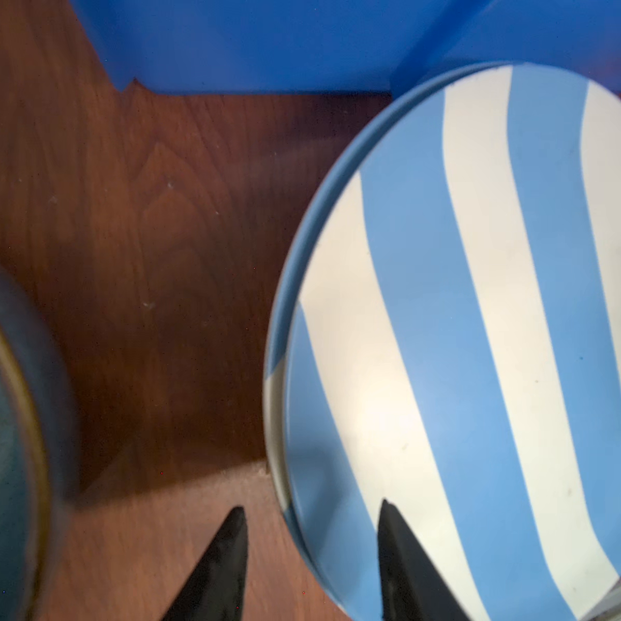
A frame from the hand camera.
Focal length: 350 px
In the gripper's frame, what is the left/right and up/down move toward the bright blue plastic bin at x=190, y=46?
3.3 centimeters to the left, then 10.9 centimeters up
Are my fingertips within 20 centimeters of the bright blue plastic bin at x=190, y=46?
yes
